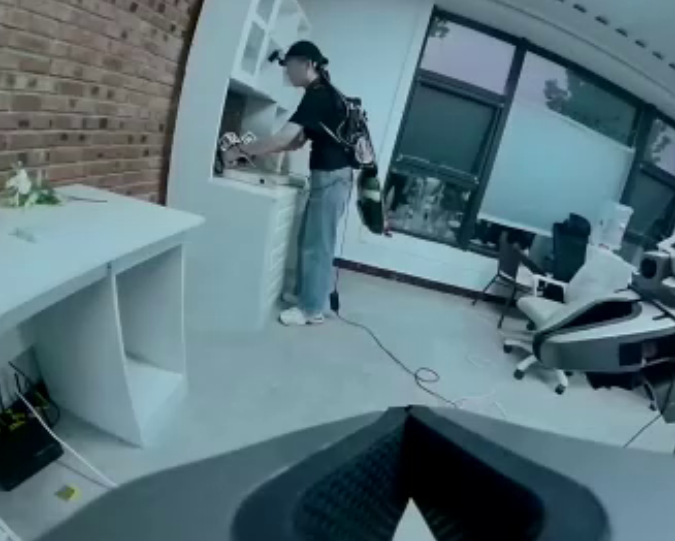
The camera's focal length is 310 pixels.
camera depth of the point at (399, 349) ... 6 ft.
camera-to-point at (296, 387) distance ... 5 ft.
depth at the point at (645, 160) ... 7 ft.
range the point at (399, 349) to the point at (645, 160) ... 11 ft.
distance the point at (649, 38) to the point at (162, 147) ... 13 ft.
the point at (548, 275) to the point at (162, 147) depth separation ... 2 ft.
the point at (533, 387) depth (from camera) ... 5 ft.
depth at the point at (649, 38) ... 5 ft.
